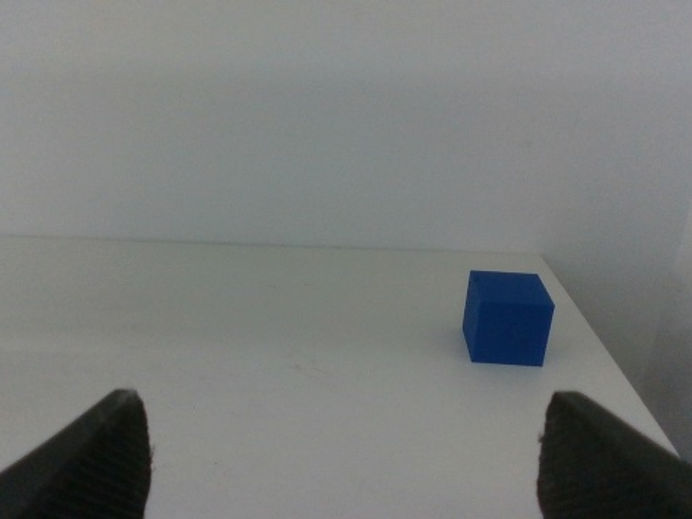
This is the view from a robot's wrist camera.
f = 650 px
1. What's the distance from the claw tips to the blue cube (mm)?
about 371 millimeters
